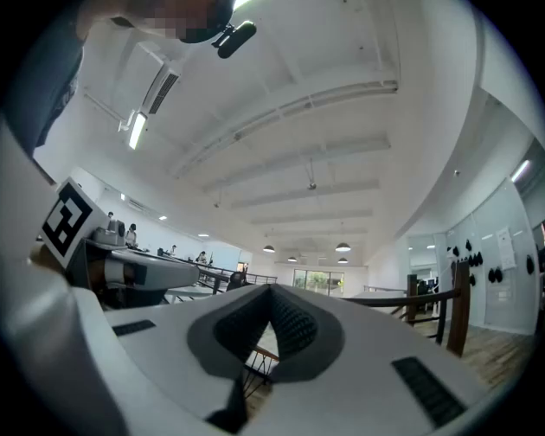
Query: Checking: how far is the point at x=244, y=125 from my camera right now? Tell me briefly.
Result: Approximately 6.9 ft.
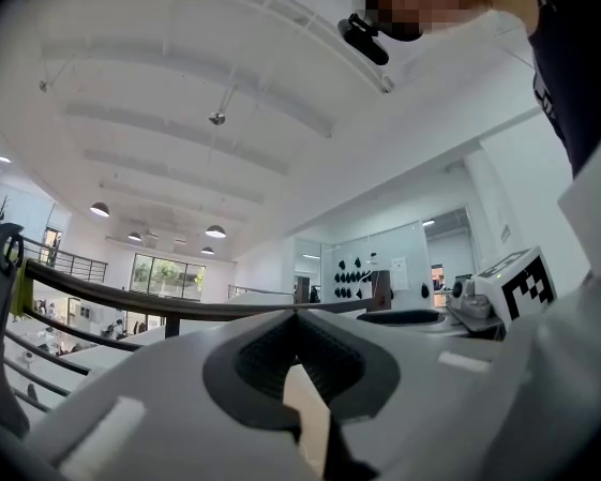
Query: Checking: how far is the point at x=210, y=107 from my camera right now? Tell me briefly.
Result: Approximately 6.8 ft.
